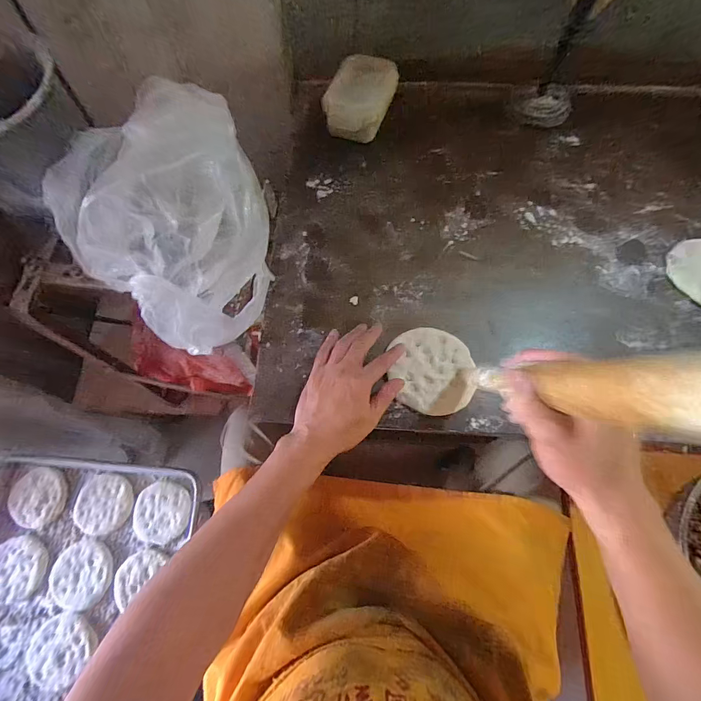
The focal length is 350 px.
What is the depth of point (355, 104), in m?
0.527
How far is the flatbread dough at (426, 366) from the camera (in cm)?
43.5
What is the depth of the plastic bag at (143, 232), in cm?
33.3
